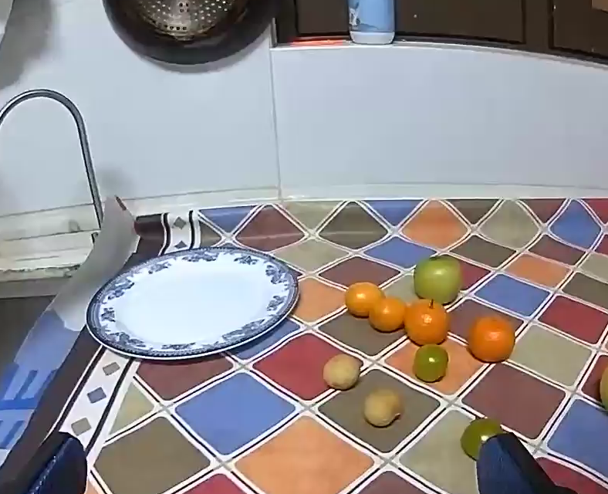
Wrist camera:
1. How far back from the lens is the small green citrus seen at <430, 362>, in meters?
Roughly 0.350 m.
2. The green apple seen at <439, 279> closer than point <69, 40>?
yes
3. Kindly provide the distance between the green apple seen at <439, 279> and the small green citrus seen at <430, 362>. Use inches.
That's roughly 4.5 in.
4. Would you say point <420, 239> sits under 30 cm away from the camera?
no
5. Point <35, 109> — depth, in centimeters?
57.9 cm or so.
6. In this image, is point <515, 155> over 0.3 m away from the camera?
yes
